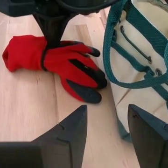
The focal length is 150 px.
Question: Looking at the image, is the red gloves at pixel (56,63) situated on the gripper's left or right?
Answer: left

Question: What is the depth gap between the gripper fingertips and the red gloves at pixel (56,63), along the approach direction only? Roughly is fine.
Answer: 6 inches

